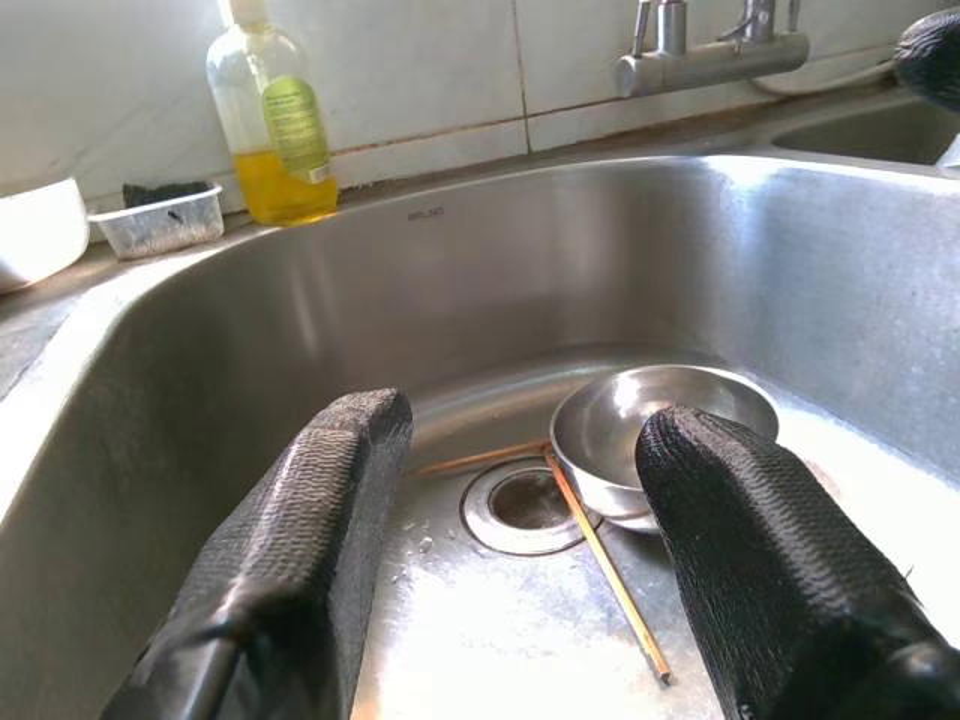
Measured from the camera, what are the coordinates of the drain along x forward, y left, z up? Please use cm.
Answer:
43.8, -2.4, -10.8
